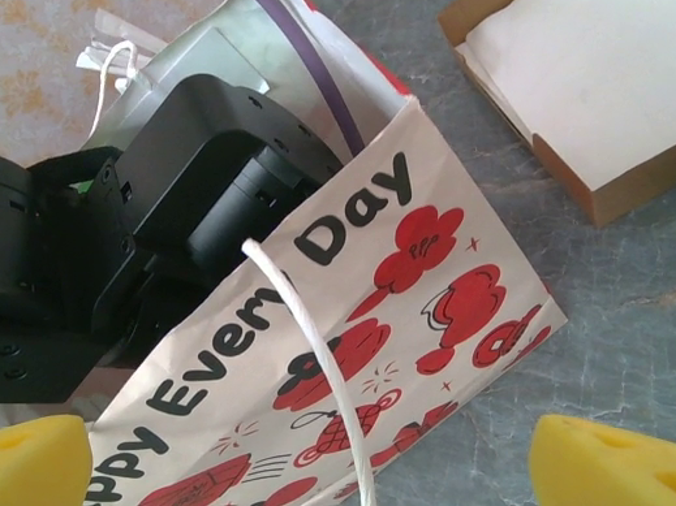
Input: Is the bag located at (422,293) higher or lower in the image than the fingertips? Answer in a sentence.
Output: The bag located at (422,293) is higher in the image.
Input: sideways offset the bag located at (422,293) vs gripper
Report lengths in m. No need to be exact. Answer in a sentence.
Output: The side-to-side move that centers the gripper on the bag located at (422,293) is 0.05 metres right.
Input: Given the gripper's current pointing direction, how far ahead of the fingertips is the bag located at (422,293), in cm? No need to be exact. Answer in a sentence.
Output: To be level with the bag located at (422,293), the gripper must still advance 11 centimetres.
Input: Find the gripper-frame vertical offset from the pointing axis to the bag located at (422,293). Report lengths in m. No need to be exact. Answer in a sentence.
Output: The up/down move of the end effector in its own frame that lines it up with the bag located at (422,293) is 0.03 metres down.
